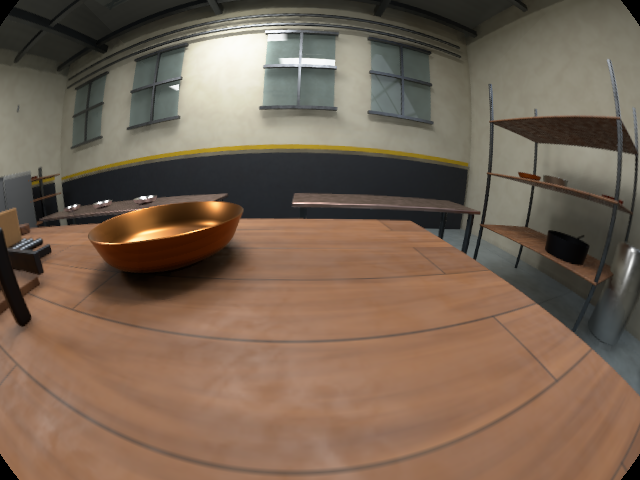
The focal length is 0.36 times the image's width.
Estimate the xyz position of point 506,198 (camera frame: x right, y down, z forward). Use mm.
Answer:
(3003, -668, 2851)

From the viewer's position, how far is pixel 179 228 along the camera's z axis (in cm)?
45.2

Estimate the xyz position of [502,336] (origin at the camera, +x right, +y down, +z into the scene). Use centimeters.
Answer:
(19.5, 10.3, 17.9)

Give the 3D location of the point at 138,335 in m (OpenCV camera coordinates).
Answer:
(-0.181, 0.095, 0.168)

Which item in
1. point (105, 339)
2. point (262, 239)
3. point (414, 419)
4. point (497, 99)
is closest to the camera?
point (414, 419)

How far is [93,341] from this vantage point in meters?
0.138

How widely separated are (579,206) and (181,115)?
19.446 ft

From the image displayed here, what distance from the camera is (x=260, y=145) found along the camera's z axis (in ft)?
10.854

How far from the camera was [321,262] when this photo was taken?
1.192 feet

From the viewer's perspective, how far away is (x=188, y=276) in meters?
0.294

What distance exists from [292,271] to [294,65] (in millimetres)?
3771

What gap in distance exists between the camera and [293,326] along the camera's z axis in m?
0.214

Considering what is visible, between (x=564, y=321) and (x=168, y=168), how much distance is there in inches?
220.40

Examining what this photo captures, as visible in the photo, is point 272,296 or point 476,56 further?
point 476,56

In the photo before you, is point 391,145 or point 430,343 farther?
point 391,145

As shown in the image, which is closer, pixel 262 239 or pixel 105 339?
pixel 105 339

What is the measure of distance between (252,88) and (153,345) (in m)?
3.936

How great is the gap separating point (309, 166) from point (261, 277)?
339.3 centimetres

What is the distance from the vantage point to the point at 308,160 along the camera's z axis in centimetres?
345.1

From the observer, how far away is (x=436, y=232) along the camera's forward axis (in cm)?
376.7

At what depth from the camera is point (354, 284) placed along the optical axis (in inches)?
11.75

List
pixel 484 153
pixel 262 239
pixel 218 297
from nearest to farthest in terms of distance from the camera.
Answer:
pixel 218 297, pixel 262 239, pixel 484 153

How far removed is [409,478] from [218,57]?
4533 mm
